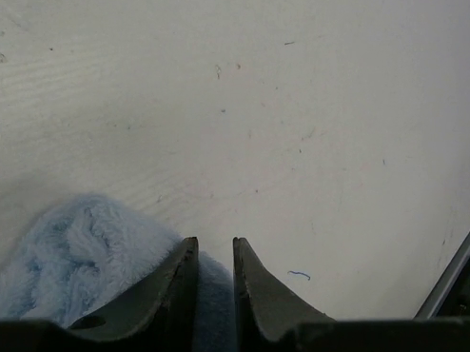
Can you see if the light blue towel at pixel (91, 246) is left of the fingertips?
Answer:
Yep
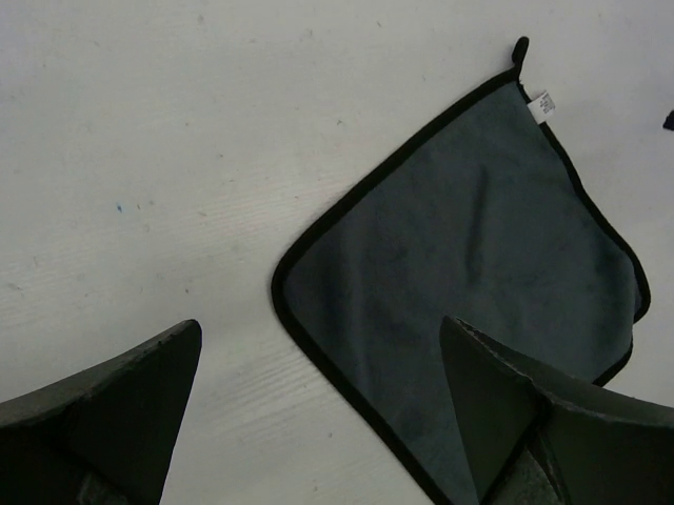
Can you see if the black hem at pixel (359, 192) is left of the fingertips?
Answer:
Nope
